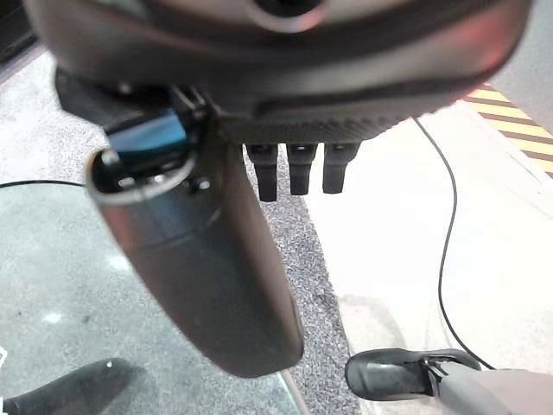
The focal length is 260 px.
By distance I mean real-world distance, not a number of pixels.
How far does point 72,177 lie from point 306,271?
1.886ft

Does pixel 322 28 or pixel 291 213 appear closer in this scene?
pixel 322 28

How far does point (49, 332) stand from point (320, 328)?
1.706 feet

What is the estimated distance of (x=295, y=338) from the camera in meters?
0.084

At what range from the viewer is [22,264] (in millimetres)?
547

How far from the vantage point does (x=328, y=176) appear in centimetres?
14.3

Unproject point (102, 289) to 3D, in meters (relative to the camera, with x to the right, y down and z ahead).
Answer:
(-0.337, 0.142, 0.515)

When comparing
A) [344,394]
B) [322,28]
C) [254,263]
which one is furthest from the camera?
[344,394]

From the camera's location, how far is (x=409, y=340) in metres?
0.434

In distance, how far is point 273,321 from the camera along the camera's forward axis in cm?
7.0

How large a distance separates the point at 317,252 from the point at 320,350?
18.0 cm

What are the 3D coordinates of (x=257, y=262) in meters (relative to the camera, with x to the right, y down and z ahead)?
(-0.004, 0.011, 0.062)

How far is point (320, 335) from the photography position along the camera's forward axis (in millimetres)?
484

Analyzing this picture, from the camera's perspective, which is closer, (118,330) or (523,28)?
(523,28)

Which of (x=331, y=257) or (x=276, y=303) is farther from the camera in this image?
(x=331, y=257)

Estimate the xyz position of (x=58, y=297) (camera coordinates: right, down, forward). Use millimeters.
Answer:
(-427, 161, 518)

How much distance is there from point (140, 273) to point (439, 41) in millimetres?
67

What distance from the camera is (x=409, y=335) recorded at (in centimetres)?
43.4

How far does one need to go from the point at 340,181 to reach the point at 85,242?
585 millimetres

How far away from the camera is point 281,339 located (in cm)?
7.7

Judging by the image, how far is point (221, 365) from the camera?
0.081m

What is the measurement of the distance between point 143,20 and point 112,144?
2.4cm

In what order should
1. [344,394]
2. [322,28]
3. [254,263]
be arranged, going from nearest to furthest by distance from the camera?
[322,28] < [254,263] < [344,394]
